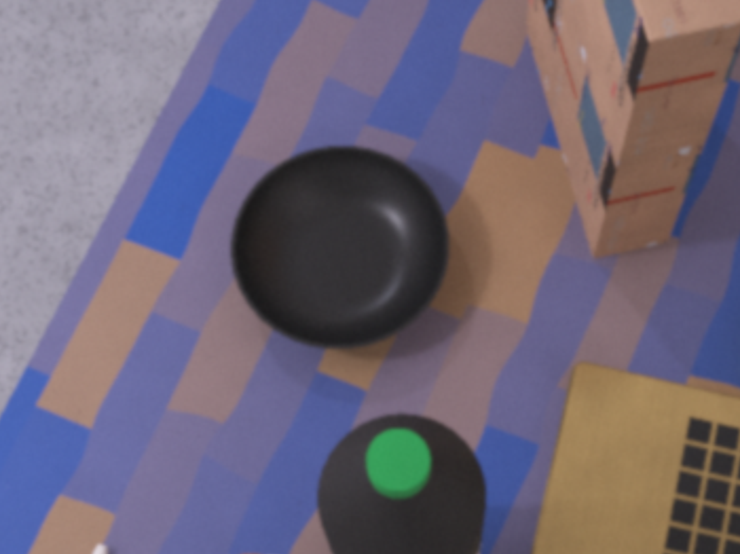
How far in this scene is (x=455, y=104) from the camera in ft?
3.733

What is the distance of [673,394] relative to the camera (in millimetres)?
1042

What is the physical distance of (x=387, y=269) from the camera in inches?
42.94

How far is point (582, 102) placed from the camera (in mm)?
1006

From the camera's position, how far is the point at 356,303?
108.3cm

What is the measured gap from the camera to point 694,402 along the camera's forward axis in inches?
40.92

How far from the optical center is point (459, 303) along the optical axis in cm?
108.4

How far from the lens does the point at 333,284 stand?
3.572ft
